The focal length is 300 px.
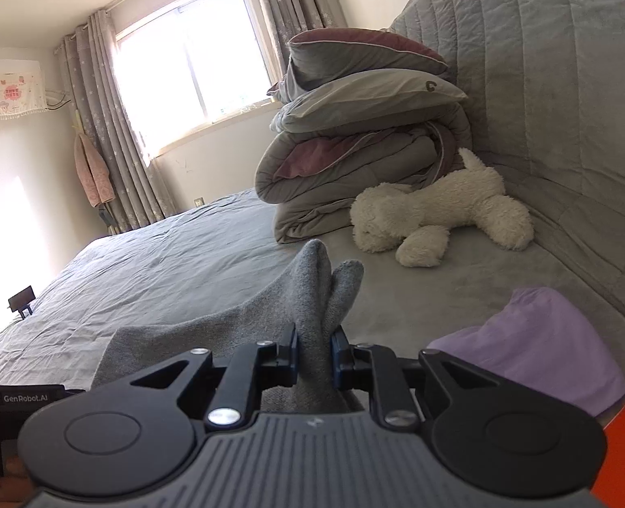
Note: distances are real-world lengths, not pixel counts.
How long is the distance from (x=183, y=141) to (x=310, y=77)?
2.154 meters

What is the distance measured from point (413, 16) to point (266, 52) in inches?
67.43

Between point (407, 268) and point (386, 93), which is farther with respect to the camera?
point (386, 93)

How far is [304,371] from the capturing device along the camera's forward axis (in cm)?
11.9

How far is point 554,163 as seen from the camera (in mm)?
360

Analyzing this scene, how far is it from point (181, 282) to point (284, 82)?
0.650 metres

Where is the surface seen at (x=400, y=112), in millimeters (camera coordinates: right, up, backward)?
(196, 315, -600)

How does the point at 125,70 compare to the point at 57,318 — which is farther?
the point at 125,70

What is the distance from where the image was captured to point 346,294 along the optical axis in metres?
0.146

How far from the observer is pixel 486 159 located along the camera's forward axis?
0.597 meters

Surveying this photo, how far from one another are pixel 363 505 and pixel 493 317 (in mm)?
324

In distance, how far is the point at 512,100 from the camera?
427 millimetres

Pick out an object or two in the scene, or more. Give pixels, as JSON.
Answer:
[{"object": "purple cloth", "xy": [541, 345]}]

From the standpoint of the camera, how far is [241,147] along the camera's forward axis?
7.989ft

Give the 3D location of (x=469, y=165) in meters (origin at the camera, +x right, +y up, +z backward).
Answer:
(0.272, 0.154, -0.455)

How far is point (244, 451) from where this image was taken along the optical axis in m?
0.046

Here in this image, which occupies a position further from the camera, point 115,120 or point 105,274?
point 115,120

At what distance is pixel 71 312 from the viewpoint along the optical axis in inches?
29.33
